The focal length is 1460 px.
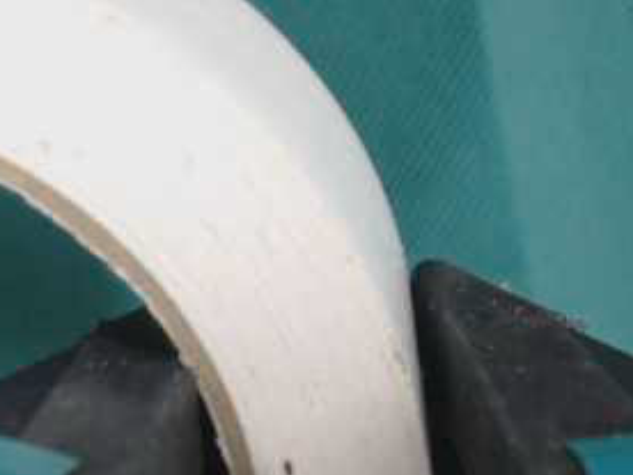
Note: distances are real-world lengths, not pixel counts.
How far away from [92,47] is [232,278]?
0.068ft

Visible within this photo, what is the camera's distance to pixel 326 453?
0.388ft

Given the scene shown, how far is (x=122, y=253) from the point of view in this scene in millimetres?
111

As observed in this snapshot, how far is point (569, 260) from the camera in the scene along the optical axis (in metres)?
0.18

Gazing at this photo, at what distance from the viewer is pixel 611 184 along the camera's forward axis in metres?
0.18

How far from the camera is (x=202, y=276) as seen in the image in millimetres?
112

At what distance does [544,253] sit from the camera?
184 mm

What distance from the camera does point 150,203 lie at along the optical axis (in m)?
0.11

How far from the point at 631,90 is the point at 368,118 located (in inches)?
1.25

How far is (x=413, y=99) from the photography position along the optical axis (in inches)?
6.99

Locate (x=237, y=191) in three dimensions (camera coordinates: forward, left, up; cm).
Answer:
(11.1, 0.6, 0.3)

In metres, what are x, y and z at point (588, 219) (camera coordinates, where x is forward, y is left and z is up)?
(0.181, -0.034, 0.002)

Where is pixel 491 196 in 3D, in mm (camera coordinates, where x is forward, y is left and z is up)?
(181, -22, 5)

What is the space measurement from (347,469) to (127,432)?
26mm

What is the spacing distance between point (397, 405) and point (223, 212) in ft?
0.07

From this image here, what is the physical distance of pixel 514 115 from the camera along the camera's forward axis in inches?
6.99
